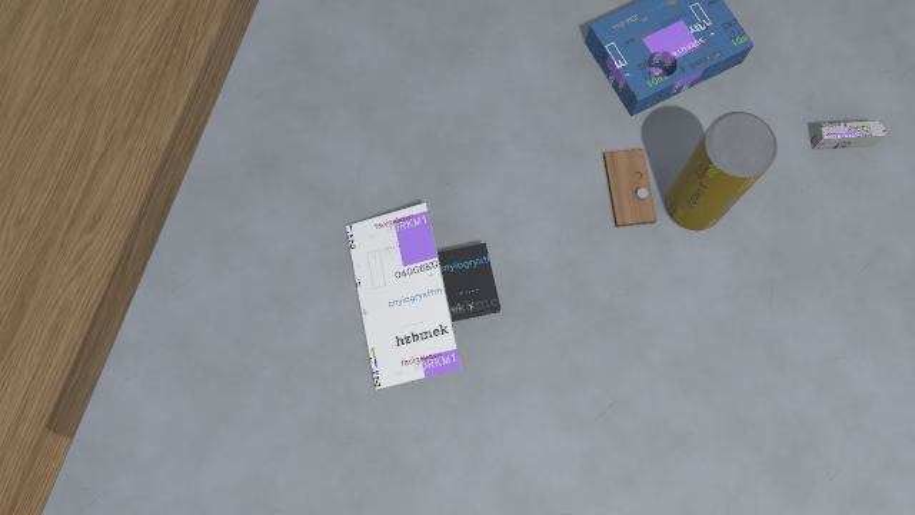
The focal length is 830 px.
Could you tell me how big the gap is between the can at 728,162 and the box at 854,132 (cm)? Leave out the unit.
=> 9.6
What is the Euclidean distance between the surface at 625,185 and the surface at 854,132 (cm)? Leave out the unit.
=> 20.5
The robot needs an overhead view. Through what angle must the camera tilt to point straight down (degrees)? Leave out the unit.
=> 16
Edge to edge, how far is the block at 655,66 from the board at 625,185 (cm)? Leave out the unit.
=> 3.6
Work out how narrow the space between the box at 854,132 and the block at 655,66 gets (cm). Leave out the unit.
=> 9.2
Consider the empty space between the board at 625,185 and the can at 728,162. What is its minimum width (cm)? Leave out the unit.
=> 1.1
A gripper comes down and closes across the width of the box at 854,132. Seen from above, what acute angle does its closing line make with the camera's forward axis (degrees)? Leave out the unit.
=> 3
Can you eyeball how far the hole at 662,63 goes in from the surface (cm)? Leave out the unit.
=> 3.0
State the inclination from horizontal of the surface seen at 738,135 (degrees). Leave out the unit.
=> 0
